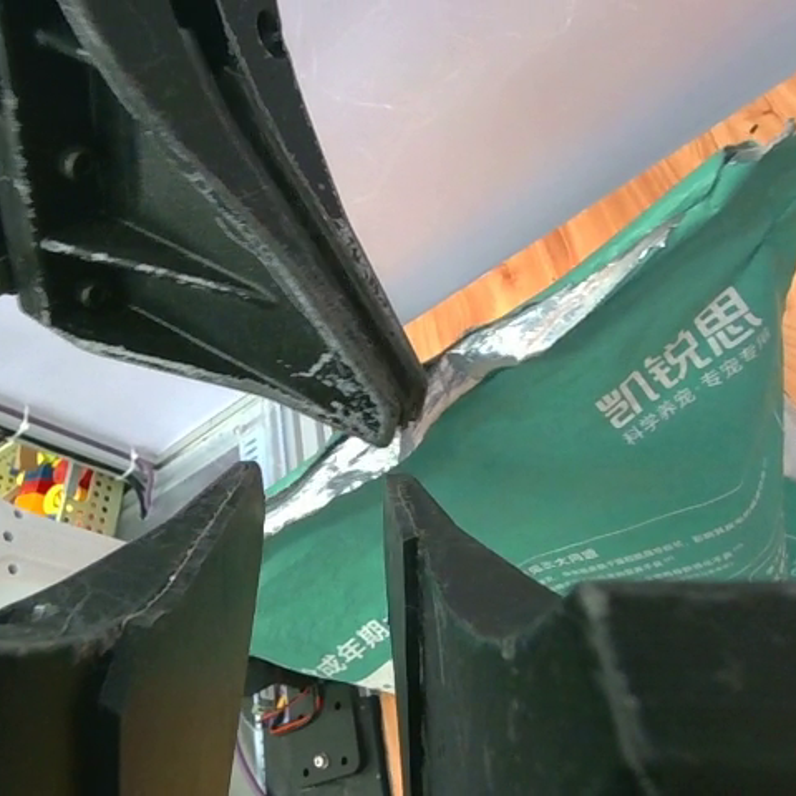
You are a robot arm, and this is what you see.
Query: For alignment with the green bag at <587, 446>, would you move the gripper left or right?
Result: right
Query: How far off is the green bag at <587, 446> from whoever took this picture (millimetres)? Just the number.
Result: 167
